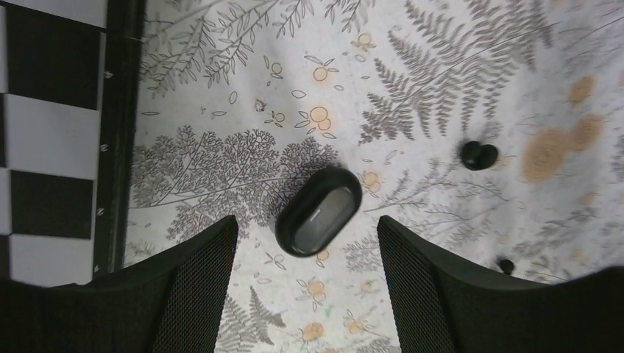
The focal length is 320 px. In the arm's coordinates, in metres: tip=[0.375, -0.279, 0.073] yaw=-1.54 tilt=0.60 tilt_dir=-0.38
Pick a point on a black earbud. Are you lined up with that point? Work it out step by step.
Black earbud: pixel (480, 154)
Spot straight below the gripper: (284, 178)
Gap right in the picture ≈ 0.142 m
Gap up in the picture ≈ 0.010 m
Picture right, in the arm's axes = (cos(yaw), sin(yaw)) = (cos(-1.54), sin(-1.54)) = (0.031, -1.000)
Picture up, in the arm's axes = (-sin(yaw), cos(yaw)) = (1.000, 0.031)
Move = gap right × picture right + gap up × picture up = 0.142 × (0.031, -1.000) + 0.010 × (1.000, 0.031) = (0.014, -0.142) m
New position = tip + move = (0.375, -0.279) + (0.014, -0.142) = (0.389, -0.421) m
Length of the move = √(0.014² + (-0.142)²) = 0.143 m
Lined up (within 0.02 m)? 0.143 ≥ 0.02, so no
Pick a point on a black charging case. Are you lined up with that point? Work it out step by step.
Black charging case: pixel (319, 211)
Spot straight below the gripper: (284, 178)
Gap right in the picture ≈ 0.018 m
Gap up in the picture ≈ -0.016 m
Picture right, in the arm's axes = (cos(yaw), sin(yaw)) = (cos(-1.54), sin(-1.54)) = (0.031, -1.000)
Picture up, in the arm's axes = (-sin(yaw), cos(yaw)) = (1.000, 0.031)
Move = gap right × picture right + gap up × picture up = 0.018 × (0.031, -1.000) + (-0.016) × (1.000, 0.031) = (-0.015, -0.018) m
New position = tip + move = (0.375, -0.279) + (-0.015, -0.018) = (0.360, -0.297) m
Length of the move = √((-0.015)² + (-0.018)²) = 0.023 m
Lined up (within 0.02 m)? 0.023 ≥ 0.02, so no
